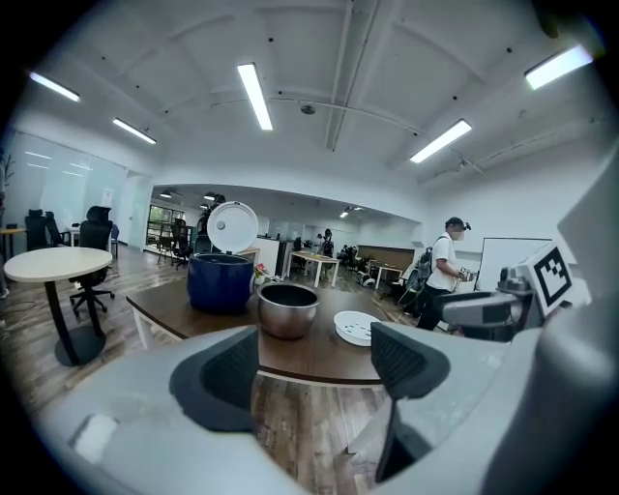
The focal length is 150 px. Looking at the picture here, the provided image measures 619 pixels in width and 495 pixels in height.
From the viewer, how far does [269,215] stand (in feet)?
15.686

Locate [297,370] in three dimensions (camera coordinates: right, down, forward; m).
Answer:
(-0.048, 0.306, 0.314)

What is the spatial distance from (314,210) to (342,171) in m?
1.871

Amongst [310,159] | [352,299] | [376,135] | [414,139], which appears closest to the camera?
[352,299]

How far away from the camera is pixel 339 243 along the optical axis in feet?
16.561

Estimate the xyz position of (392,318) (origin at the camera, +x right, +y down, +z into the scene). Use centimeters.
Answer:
(135.2, 117.6, 228.9)

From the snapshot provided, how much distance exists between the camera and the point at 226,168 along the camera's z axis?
9.844 ft

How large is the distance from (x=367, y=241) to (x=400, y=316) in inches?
121.73

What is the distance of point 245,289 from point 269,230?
461.9cm

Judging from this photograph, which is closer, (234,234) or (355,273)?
(234,234)

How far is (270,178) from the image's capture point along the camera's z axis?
309.5cm

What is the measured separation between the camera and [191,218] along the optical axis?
14.305 ft

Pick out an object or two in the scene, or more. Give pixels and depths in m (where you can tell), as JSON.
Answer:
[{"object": "person", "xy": [440, 281]}, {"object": "cooker", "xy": [221, 281], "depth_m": 0.462}]

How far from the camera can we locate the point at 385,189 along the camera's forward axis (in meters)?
3.210

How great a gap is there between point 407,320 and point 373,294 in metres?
1.386

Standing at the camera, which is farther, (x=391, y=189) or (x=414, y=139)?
(x=391, y=189)

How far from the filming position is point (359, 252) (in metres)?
5.152

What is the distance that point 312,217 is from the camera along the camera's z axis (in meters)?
4.844
